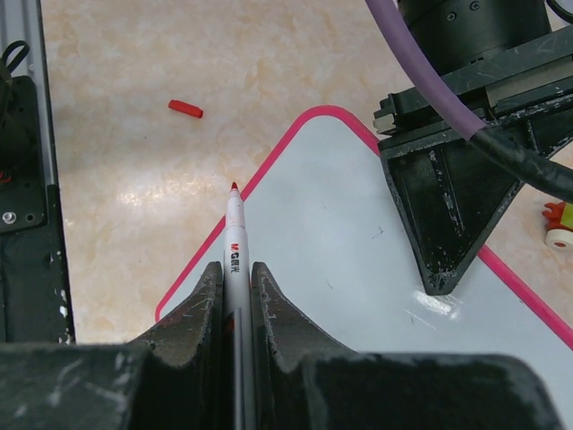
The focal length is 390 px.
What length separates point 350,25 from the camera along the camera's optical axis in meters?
0.54

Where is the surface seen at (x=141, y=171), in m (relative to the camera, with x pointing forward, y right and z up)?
(0.442, -0.172, 0.051)

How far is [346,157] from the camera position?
0.24m

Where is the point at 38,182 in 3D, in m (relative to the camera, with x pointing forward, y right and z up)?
(0.414, -0.282, 0.037)

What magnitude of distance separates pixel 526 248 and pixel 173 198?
0.41 meters

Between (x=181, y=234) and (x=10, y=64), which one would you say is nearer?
(x=181, y=234)

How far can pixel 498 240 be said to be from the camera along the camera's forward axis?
46.6 centimetres

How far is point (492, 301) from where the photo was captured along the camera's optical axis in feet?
0.72

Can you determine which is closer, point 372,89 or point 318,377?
point 318,377

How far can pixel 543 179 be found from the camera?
13.1cm

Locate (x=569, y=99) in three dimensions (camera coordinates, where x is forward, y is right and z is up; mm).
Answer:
(156, 107, 44)

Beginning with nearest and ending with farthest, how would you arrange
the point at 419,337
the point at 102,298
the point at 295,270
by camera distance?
the point at 419,337
the point at 295,270
the point at 102,298

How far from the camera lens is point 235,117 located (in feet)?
1.56

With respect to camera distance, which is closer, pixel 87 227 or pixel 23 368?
pixel 23 368

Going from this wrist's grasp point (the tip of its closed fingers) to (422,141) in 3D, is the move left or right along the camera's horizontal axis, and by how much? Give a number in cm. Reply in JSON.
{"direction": "right", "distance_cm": 7.9}

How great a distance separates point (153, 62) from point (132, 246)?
24.5 centimetres

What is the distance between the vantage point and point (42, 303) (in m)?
0.38

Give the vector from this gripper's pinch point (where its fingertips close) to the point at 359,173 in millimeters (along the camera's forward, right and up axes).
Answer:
(94, 61, 47)

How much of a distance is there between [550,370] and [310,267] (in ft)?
0.46

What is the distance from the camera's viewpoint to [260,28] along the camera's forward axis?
523 millimetres

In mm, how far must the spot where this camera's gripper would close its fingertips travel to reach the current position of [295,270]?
129

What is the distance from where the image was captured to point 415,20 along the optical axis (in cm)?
18.8

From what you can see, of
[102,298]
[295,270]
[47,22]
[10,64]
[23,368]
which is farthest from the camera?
[47,22]

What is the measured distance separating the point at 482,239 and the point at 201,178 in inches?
12.85

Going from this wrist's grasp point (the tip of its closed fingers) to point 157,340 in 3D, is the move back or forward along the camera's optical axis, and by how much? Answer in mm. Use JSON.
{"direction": "back", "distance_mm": 75}

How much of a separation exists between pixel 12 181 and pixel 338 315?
0.39m

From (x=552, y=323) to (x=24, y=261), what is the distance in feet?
1.50
